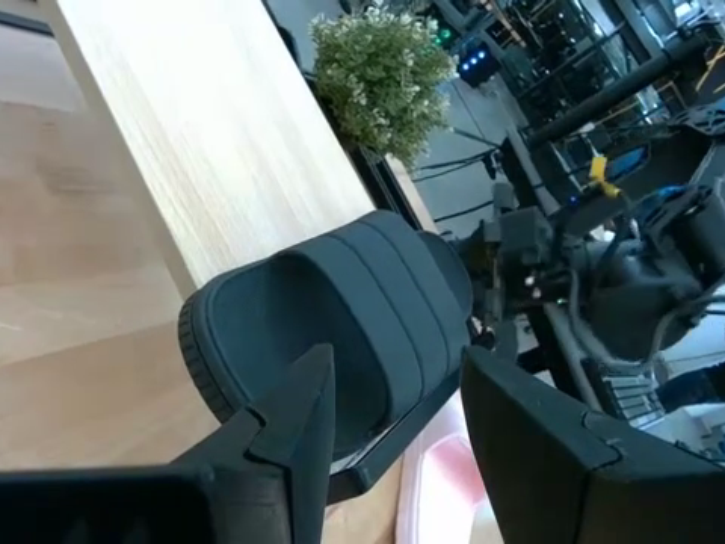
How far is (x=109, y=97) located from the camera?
21.9 centimetres

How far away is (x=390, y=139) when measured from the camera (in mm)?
536

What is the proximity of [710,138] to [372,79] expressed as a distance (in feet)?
1.181

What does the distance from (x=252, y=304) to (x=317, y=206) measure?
0.147m

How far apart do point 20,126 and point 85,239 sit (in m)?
0.094

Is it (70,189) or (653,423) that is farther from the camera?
(653,423)

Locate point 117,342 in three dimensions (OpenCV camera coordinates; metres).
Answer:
(-0.164, 0.047, 0.322)

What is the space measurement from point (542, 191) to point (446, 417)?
0.665 m

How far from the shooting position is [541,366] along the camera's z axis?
972 mm

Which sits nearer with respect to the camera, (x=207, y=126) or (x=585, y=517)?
(x=585, y=517)

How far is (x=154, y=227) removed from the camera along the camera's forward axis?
219mm

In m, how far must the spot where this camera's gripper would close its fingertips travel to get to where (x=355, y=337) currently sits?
0.082

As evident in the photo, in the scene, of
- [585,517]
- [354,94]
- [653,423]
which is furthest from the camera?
[653,423]

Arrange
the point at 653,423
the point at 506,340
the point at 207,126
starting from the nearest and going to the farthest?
the point at 207,126, the point at 506,340, the point at 653,423

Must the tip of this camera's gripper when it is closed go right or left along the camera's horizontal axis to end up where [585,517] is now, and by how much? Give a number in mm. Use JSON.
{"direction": "right", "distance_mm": 19}

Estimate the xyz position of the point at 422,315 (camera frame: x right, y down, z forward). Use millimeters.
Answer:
(27, 19, 220)

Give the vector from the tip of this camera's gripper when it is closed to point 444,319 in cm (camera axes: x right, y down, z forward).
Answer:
(3.0, 0.2, 12.0)

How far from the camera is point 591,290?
1.273 feet

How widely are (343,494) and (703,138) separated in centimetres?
56.1

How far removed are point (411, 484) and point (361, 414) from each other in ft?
1.040

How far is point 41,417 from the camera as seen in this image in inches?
10.51

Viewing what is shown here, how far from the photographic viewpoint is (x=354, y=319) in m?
0.190

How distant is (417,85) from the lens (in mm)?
516

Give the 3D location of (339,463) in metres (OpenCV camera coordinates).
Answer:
(-0.009, 0.074, 0.189)

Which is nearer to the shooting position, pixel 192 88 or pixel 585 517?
pixel 585 517

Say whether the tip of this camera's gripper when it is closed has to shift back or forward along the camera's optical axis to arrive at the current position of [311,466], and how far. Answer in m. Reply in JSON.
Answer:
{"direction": "back", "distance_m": 0.036}

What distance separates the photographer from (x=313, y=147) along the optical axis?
0.347 meters
